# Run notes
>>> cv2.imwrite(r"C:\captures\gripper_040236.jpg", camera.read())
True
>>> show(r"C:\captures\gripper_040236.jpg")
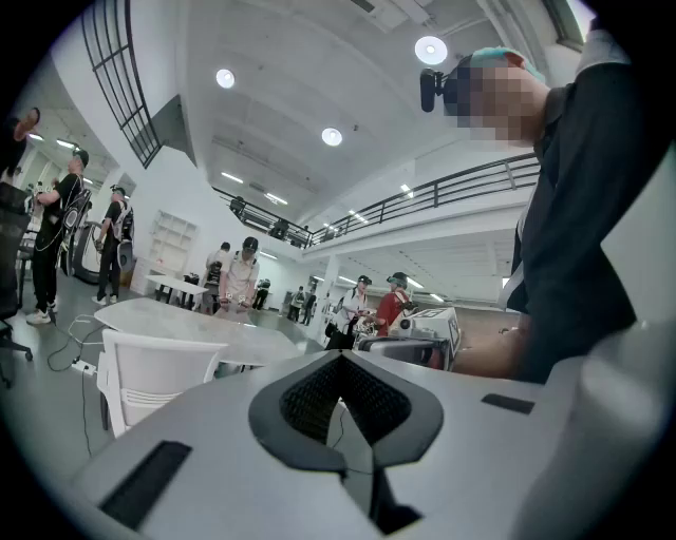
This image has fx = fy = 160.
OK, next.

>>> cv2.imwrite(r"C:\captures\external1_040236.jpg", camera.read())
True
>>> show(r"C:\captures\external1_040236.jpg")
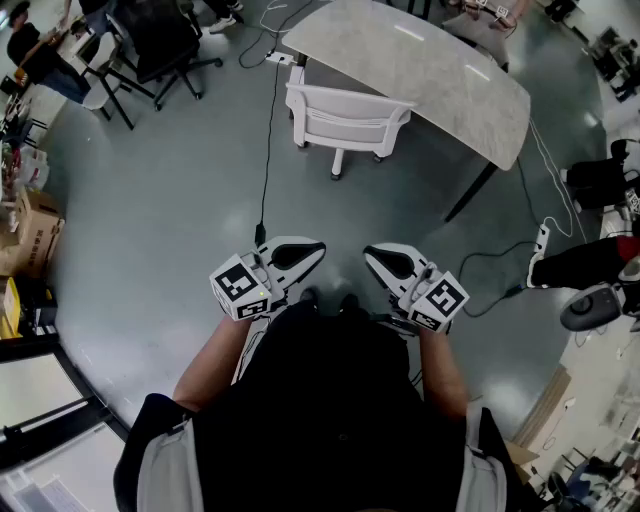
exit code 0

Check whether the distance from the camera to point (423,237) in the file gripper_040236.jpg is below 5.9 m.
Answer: Yes
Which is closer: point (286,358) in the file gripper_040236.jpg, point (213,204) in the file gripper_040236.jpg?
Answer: Going with point (286,358) in the file gripper_040236.jpg.
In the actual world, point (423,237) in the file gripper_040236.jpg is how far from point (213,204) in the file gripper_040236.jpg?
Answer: Looks like 4.89 m.
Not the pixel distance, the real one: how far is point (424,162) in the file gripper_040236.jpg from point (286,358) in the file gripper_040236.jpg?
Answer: About 4.65 m apart.
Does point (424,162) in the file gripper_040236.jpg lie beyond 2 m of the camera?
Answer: Yes
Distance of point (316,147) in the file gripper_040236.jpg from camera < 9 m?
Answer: Yes
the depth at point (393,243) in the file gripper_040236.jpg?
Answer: 2.94 m or so.
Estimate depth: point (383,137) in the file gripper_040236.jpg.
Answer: The depth is 3.54 m.
